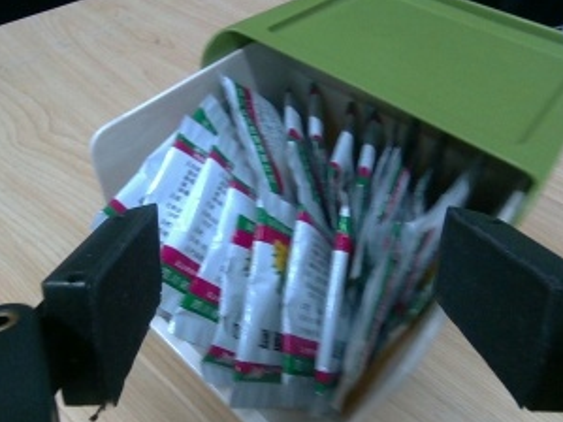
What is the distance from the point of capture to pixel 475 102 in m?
0.17

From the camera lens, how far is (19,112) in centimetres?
32.6

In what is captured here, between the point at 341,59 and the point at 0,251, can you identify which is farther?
the point at 0,251

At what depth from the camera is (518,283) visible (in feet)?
0.25

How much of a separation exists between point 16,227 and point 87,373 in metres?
0.23

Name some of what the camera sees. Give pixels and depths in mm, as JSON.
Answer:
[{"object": "box wall", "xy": [144, 121], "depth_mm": 167}]

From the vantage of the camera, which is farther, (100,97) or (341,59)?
(100,97)

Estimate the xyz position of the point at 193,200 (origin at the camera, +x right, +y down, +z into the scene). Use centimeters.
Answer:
(-3.8, -0.4, 17.1)

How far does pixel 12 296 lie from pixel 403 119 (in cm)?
23.0

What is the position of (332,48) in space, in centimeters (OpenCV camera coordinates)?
(2.3, -7.3, 18.6)

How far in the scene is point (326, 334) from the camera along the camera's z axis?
0.476 ft

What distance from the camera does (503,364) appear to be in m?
0.08

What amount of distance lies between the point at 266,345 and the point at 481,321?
8.4 centimetres

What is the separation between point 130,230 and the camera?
81 mm

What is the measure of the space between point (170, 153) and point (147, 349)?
4.22 inches

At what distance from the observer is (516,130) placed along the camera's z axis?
0.15 meters

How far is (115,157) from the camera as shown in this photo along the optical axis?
16.4cm
